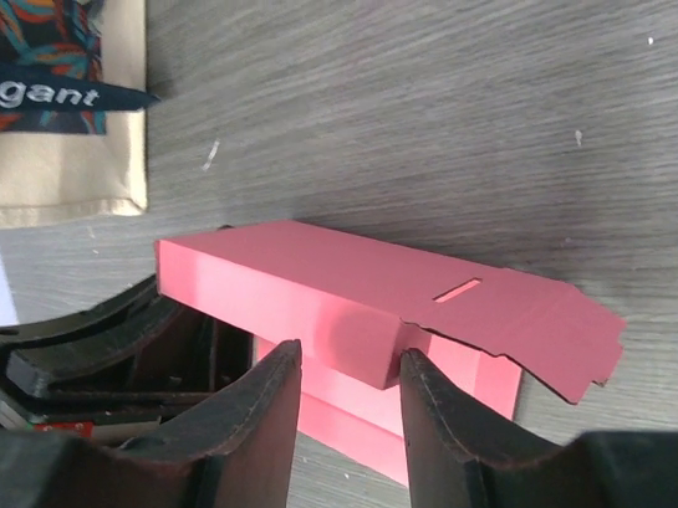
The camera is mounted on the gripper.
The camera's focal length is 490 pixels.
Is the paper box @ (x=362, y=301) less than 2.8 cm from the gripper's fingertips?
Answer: yes
